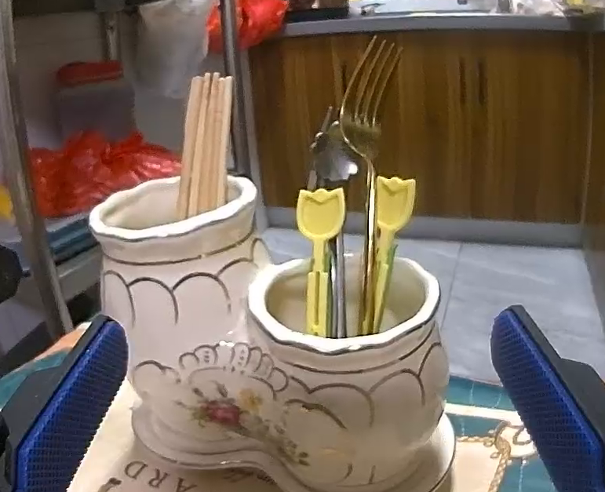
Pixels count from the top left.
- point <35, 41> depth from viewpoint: 84 cm.
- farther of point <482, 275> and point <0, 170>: Point <482, 275>.
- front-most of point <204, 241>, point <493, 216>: Point <204, 241>.
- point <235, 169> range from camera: 103 cm.
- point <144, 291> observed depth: 20 cm.
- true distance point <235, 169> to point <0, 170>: 50 cm.
